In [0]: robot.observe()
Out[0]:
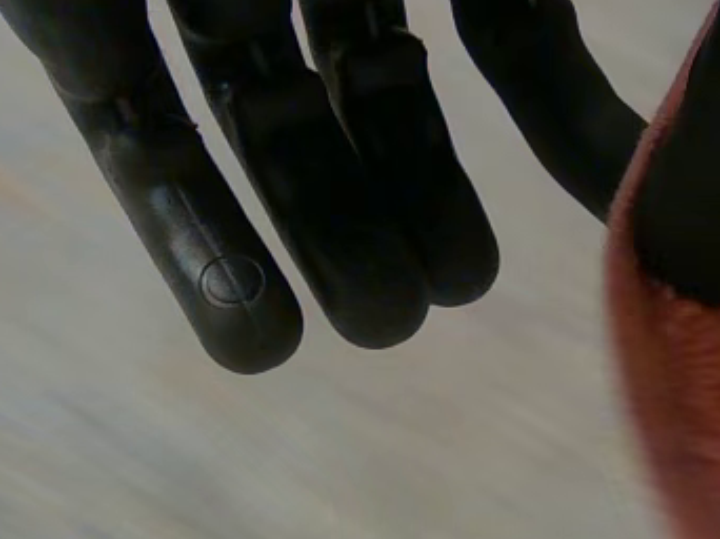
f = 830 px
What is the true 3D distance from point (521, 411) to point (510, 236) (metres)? 0.108 m
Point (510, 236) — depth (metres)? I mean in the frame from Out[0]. 0.505 m
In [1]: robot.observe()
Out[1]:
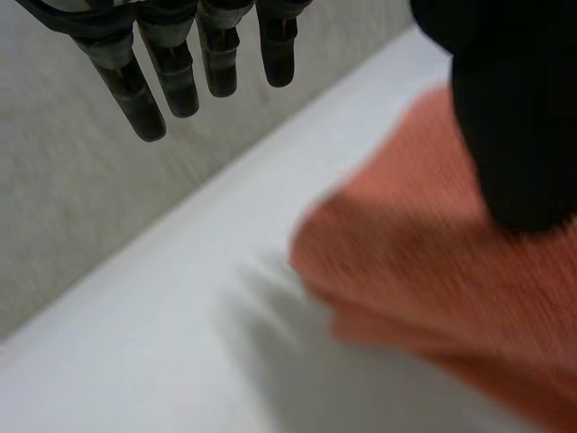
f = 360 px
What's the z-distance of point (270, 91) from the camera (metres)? 0.718 m
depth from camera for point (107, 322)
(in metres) 0.380 m
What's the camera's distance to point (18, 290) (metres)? 0.562 m
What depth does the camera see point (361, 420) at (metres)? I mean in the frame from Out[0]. 0.504 m
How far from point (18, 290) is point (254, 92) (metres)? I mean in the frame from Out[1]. 0.536 m
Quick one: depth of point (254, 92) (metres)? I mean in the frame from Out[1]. 0.703 m
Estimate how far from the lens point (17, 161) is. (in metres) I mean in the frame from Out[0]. 0.541 m
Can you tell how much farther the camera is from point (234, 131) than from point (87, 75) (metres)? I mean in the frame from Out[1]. 0.129 m
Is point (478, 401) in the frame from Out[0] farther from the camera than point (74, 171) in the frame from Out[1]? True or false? False
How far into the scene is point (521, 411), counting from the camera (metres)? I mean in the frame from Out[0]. 0.494 m
